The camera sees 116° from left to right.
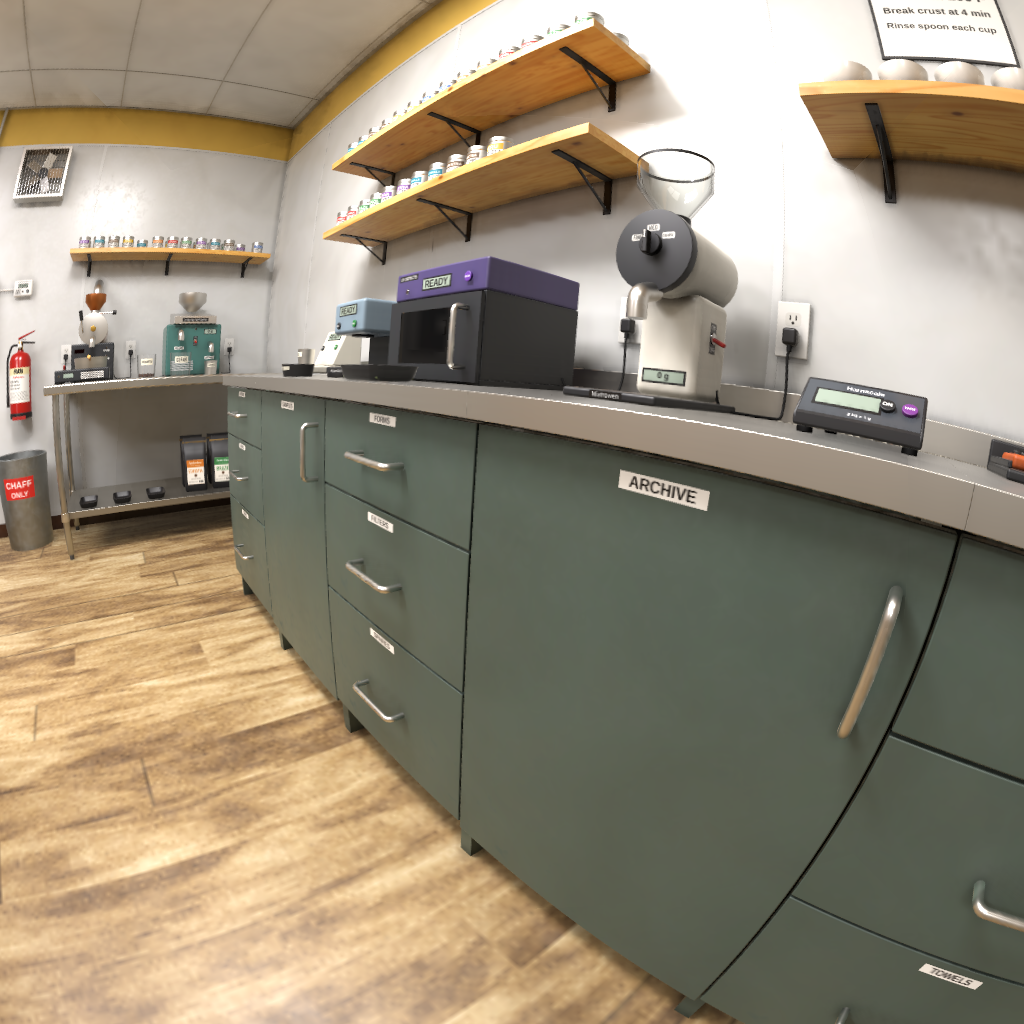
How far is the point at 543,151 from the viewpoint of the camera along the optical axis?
953 mm

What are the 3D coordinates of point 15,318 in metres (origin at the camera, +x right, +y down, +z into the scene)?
(-2.918, -1.137, 1.776)

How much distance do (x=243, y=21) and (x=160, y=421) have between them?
240.2 cm

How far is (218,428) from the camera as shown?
2.952 m

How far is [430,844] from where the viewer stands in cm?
89.5

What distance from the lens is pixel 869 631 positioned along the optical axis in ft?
1.093

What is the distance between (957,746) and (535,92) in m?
1.645

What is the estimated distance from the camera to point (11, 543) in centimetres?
186.2

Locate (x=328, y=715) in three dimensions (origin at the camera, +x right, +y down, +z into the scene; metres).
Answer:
(-0.513, 0.569, 1.272)

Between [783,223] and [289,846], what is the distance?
1636 millimetres

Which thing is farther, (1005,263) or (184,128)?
(184,128)

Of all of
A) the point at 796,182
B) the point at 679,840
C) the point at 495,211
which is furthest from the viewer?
the point at 495,211

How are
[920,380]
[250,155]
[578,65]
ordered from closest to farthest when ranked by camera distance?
[920,380], [578,65], [250,155]

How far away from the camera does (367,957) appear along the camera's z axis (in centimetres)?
60.8

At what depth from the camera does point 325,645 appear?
117.6cm

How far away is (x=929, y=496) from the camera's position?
10.85 inches

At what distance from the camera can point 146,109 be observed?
186.4 cm

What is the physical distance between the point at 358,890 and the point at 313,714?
599mm

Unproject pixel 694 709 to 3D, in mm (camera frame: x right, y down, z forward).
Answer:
(186, 201, 464)

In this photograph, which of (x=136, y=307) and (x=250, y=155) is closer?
(x=136, y=307)

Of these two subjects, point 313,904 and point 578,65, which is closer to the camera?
point 313,904

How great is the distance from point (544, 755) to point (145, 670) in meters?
1.400

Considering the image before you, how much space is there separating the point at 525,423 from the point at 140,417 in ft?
10.255
